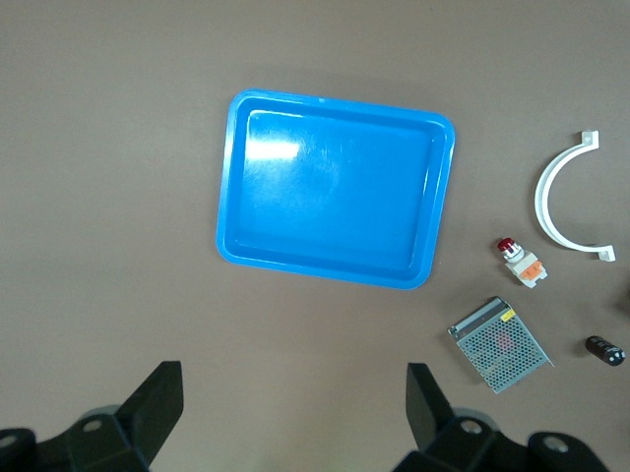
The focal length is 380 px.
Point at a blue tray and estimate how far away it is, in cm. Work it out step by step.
Location: (333, 184)
Edge pixels: (222, 173), (442, 204)
Size in the image = sqrt((442 - 222)^2 + (204 - 173)^2) = 222 px
Physical size: about 33.2 cm
Depth = focal length * physical size / size in the image = 380 * 33.2 / 222 = 56.8 cm
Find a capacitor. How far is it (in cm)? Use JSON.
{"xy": [598, 346], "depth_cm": 58.8}
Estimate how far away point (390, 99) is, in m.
0.574
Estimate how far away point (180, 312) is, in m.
0.645
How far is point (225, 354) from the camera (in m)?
0.653
